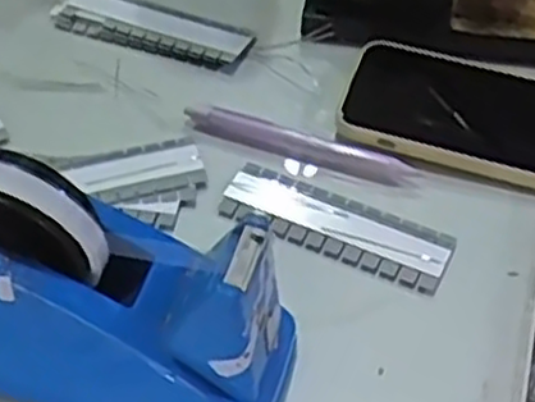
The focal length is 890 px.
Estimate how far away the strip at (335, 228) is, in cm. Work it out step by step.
Edge pixels: (226, 186), (446, 268)
Real size ≈ 12.5 cm
Apparent size = √((446 - 226)² + (268 - 186)²) = 235 px
Distance from the camera = focal length · real size / apparent size = 890 · 12.5 / 235 = 47.3 cm
